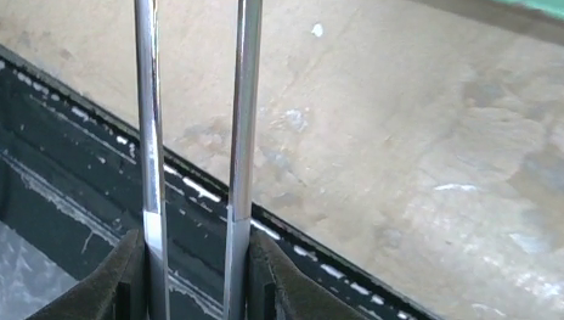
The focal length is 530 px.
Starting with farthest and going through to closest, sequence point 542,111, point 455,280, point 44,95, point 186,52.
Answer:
point 44,95 > point 186,52 > point 455,280 > point 542,111

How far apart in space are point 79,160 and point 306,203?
0.496 ft

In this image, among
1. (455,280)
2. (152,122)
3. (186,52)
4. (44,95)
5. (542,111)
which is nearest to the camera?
(152,122)

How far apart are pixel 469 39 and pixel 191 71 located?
0.458 ft

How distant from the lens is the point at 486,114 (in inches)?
9.74

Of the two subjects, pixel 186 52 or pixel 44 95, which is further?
pixel 44 95

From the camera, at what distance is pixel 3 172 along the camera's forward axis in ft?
1.14

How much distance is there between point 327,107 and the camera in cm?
27.0

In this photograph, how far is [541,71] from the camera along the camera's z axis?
0.778ft

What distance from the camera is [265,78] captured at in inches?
10.96

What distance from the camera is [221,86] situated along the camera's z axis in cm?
28.8

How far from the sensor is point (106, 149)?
31.8 cm

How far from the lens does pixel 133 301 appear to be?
3.79 inches

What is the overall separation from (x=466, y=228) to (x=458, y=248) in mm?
11

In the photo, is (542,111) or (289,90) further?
(289,90)

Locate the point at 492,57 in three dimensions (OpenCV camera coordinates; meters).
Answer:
(0.089, -0.043, 0.242)

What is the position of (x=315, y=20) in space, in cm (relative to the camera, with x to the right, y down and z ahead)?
(1.5, -6.8, 26.4)

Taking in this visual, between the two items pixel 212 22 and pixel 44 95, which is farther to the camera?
pixel 44 95

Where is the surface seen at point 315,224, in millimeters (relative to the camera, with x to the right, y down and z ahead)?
(17, 35, 285)

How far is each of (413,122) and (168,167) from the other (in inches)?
5.43

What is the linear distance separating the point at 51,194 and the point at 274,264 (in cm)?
27.2

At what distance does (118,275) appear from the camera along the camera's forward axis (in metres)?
0.10

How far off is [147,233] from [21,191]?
265 millimetres
